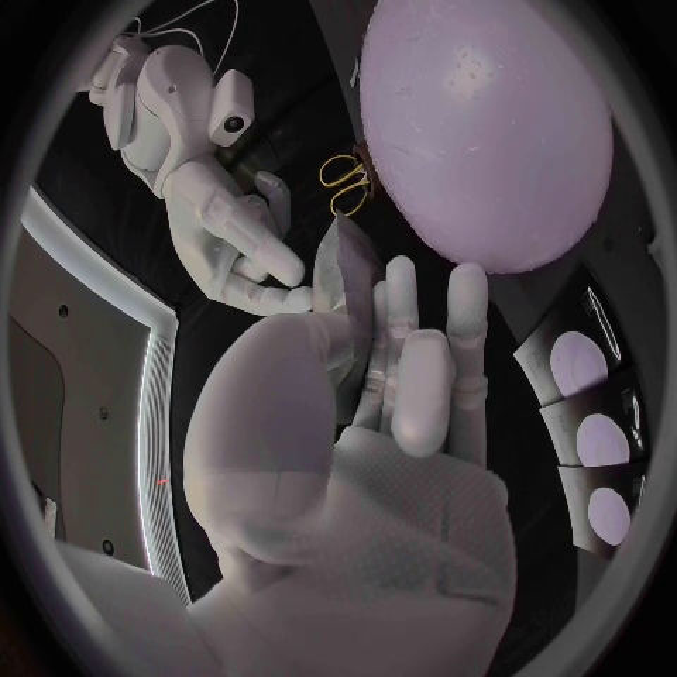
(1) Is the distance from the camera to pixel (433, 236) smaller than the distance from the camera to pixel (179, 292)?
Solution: Yes
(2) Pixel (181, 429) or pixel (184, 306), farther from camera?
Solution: pixel (184, 306)
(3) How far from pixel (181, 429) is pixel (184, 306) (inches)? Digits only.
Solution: 33.4
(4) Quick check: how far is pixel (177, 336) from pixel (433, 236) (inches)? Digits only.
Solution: 72.8
